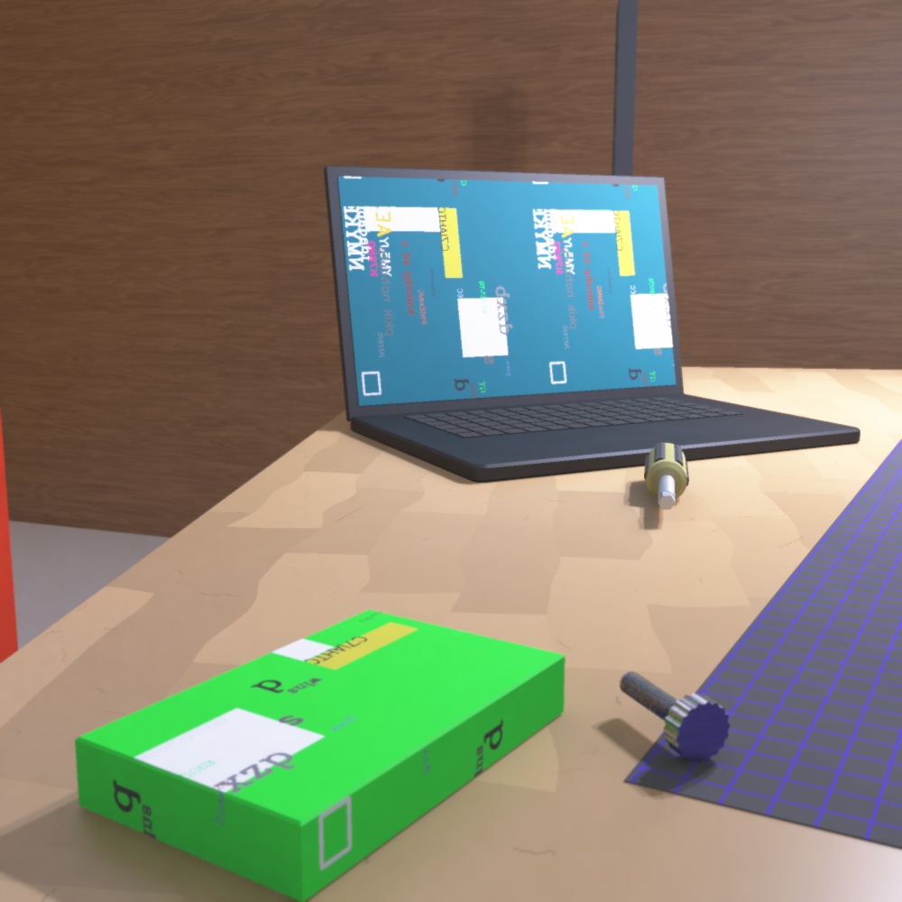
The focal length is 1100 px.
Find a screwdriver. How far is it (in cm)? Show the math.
Position in the image: (666, 474)
Edge pixels: (644, 475), (688, 475)
Span in pixels = 688 - 644 = 44 px
Actual span ≈ 2.6 cm
Depth = focal length * actual span / span in pixels = 1100 * 2.6 / 44 = 65.0 cm
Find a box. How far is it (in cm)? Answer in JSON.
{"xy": [319, 746], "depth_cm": 29.6}
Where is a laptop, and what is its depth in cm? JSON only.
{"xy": [523, 326], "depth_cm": 98.8}
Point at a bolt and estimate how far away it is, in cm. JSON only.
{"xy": [684, 718], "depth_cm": 32.6}
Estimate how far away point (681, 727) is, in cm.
32.6
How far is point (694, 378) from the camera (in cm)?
127.9
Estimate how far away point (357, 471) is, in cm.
75.6
